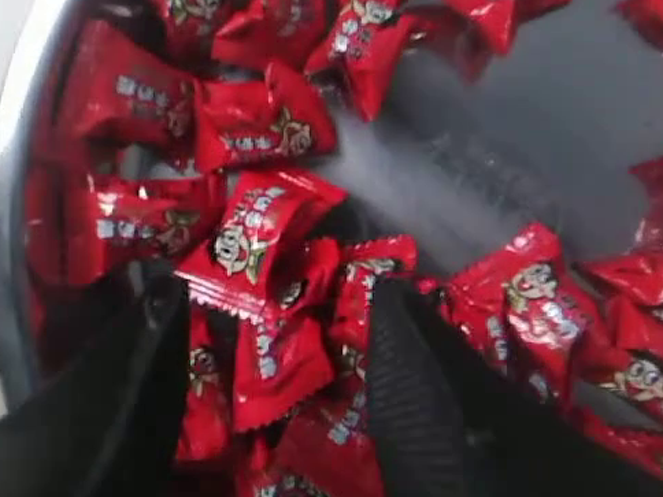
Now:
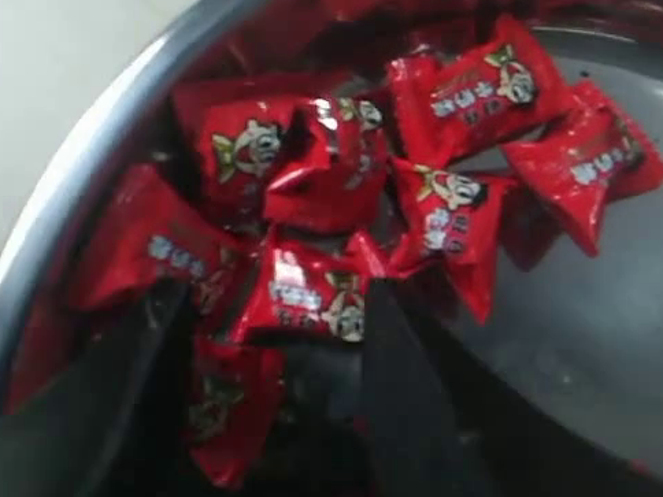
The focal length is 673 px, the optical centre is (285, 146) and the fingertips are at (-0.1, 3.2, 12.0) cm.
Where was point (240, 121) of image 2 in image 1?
out of view
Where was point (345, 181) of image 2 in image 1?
[279, 29]
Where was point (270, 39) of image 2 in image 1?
out of view
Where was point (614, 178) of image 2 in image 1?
out of view
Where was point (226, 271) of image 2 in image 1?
[189, 100]
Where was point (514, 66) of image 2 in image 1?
out of view
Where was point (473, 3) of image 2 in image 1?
out of view
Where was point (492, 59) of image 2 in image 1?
out of view
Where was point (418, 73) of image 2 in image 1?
out of view
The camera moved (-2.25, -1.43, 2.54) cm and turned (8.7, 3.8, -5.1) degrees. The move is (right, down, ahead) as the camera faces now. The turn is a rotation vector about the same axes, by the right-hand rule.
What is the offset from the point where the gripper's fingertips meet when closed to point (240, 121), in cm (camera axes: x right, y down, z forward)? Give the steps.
Match in image 1: out of view, so can't triangulate
Depth: about 13.6 cm
Right of the camera = (x - centre x) * depth / focal length = (240 - 285) * 13.6 / 673 = -0.9 cm
Down from the camera = (y - centre y) * depth / focal length = (121 - 146) * 13.6 / 673 = -0.5 cm
Offset = (right, down, depth) - fingertips = (-0.9, -0.5, 13.6) - (-0.1, 3.2, 12.0) = (-0.8, -3.7, 1.6) cm
Between the fingers? no
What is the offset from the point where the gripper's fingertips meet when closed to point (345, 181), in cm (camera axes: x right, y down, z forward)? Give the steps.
Match in image 1: (279, 29)
Lens distortion: small
Without the rotation = (279, 29) rotated by (-8.7, -3.8, 5.1) degrees = (240, 130)
Parallax in x = 240 - 345 = -105 px
Pixels from centre = 240 - 285 = -45 px
Depth = (focal length * move right - pixels from centre * move ahead) / parallax = (673 * (-2.25) - (-45) * 2.54) / (-105) = (-1514.25 - (-114.3)) / (-105) = -1399.95 / (-105) = 13.3 cm
Right of the camera = (x - centre x) * depth / focal length = (345 - 285) * 13.3 / 673 = 1.2 cm
Down from the camera = (y - centre y) * depth / focal length = (181 - 146) * 13.3 / 673 = 0.7 cm
Offset = (right, down, depth) - fingertips = (1.2, 0.7, 13.3) - (-0.1, 3.2, 12.0) = (1.3, -2.5, 1.3) cm
Between the fingers? no
